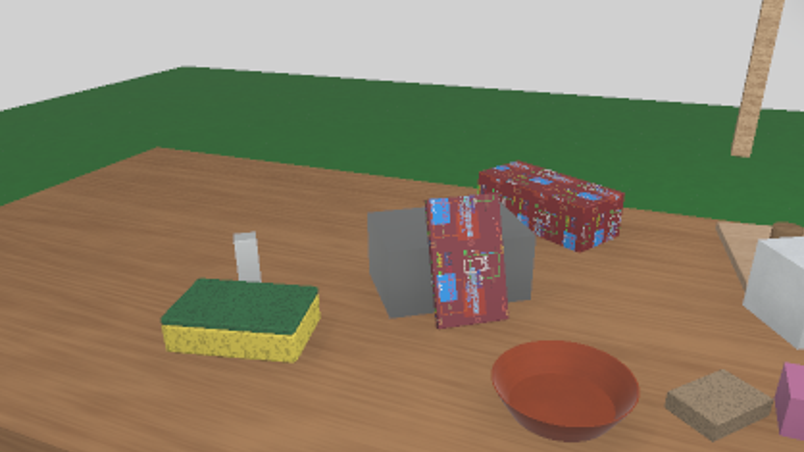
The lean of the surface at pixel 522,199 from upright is 1 deg.
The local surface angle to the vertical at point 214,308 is 90 deg.
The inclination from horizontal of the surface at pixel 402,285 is 90 deg.
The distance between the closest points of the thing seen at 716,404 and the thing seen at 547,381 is 2.4 cm.
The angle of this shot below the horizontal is 23 deg.
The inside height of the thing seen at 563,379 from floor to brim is 2.1 cm.
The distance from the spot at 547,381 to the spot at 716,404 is 11.2 cm.
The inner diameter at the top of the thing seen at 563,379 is 9.6 cm.
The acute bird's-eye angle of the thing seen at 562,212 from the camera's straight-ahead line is 39 deg.
